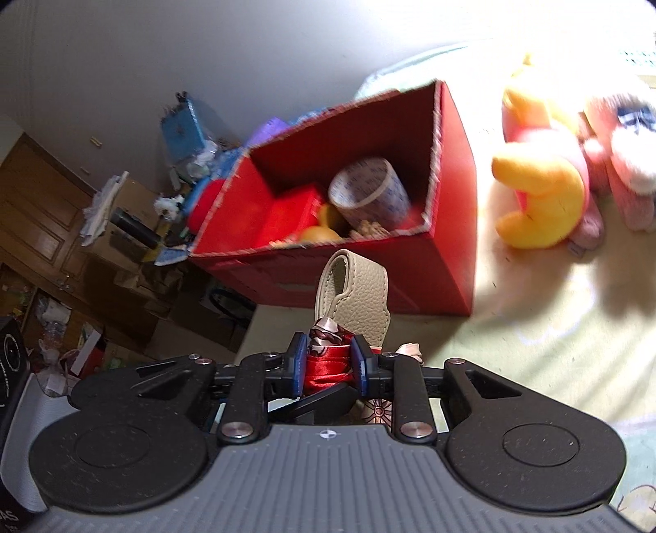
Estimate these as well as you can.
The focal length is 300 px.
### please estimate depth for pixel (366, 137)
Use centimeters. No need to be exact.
The camera is 34 cm from pixel (366, 137).

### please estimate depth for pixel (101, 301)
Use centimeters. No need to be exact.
The camera is 195 cm from pixel (101, 301).

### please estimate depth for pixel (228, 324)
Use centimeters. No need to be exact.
The camera is 114 cm from pixel (228, 324).

